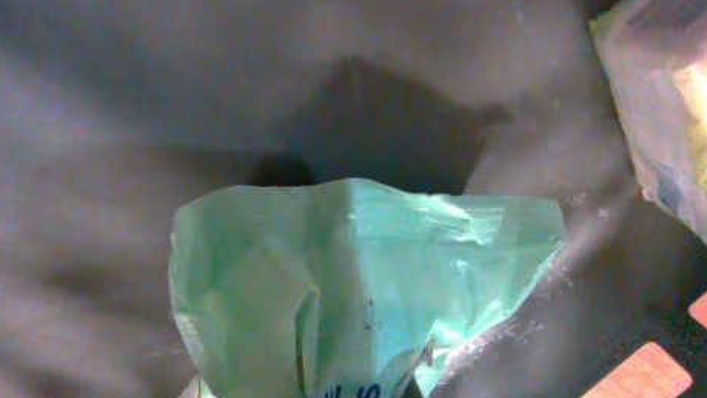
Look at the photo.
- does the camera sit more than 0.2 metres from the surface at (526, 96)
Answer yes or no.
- no
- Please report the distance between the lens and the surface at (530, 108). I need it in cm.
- Depth: 9.8 centimetres.
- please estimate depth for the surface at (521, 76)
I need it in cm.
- Maybe 9.4 centimetres.
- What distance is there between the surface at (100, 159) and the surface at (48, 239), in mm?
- About 17 millimetres, straight-line.
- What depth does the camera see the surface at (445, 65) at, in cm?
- It's roughly 8.8 centimetres from the lens.
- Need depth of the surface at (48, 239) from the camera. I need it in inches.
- It's roughly 3.2 inches from the lens.
